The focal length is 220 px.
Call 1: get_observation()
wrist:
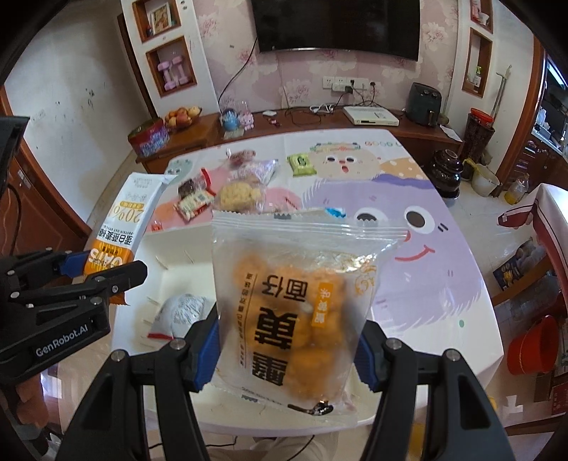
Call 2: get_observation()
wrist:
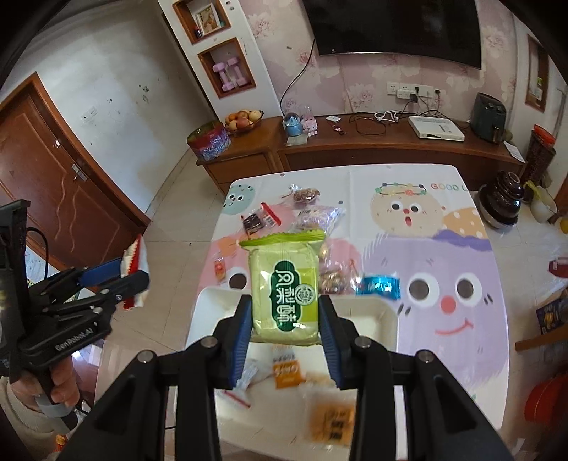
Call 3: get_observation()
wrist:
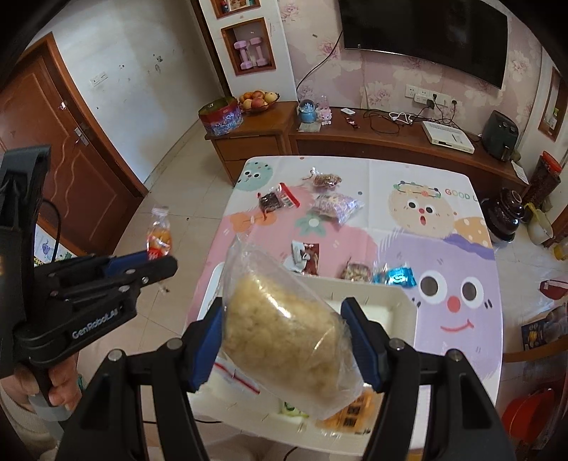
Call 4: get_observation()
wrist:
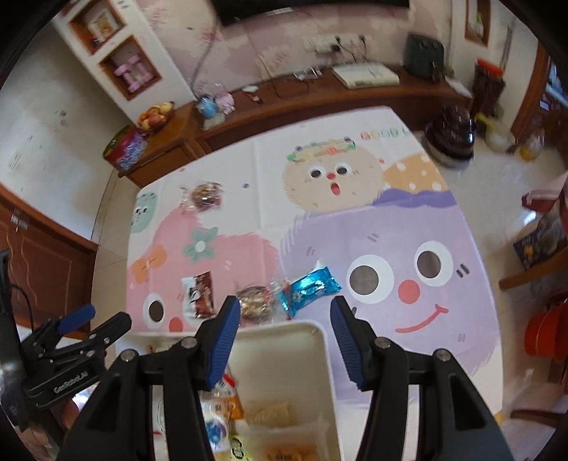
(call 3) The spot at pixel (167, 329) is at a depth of 106.5 centimeters.
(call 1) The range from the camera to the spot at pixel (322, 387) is 8.5 centimeters.
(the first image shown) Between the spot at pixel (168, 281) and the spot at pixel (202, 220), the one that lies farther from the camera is the spot at pixel (202, 220).
